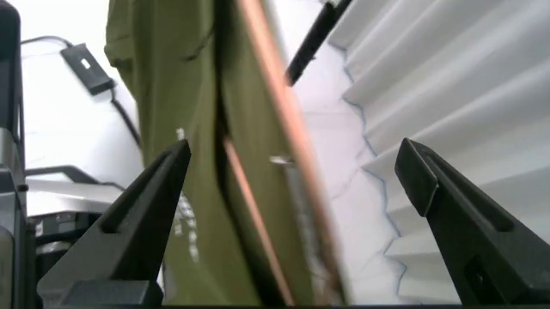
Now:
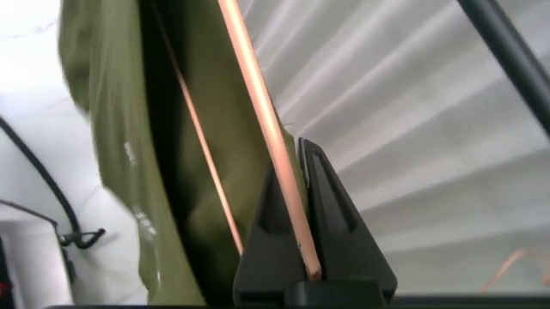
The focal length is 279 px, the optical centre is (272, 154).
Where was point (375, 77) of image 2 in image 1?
[496, 100]
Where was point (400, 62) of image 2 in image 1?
[535, 84]
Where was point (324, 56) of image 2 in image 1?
[429, 69]
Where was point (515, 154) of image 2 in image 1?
out of view
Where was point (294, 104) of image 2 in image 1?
[385, 118]
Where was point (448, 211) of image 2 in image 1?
out of view
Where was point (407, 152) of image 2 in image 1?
[530, 194]
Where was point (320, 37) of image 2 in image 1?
[427, 48]
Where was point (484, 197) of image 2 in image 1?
out of view
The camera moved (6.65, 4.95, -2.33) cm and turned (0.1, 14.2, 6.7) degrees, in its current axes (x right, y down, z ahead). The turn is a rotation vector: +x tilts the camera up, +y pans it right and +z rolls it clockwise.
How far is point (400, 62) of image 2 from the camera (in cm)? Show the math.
Match in image 1: (535, 84)
Lens distortion: too large to triangulate
Depth by eye ≈ 96.7 cm
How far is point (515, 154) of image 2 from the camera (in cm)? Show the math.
Match in image 1: out of view, so can't triangulate
Depth by eye ≈ 75.4 cm
